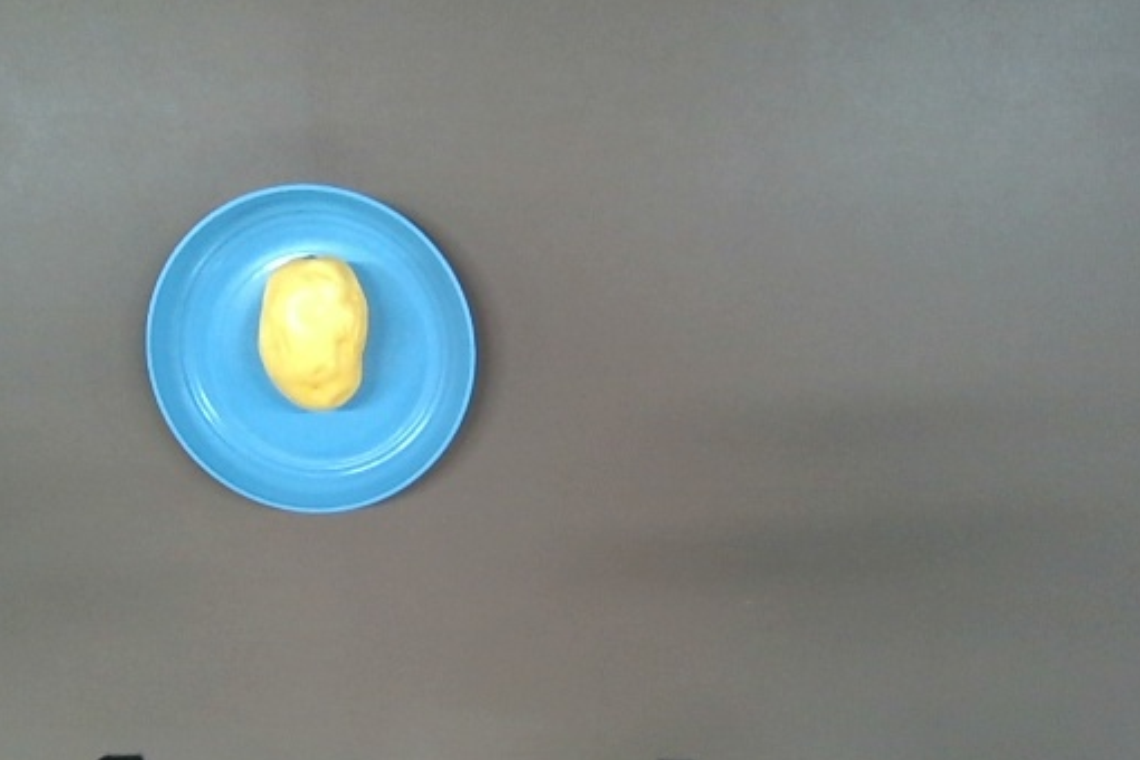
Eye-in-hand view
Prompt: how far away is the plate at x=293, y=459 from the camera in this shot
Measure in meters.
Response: It's about 0.55 meters away.

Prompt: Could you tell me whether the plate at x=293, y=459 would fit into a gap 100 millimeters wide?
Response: no

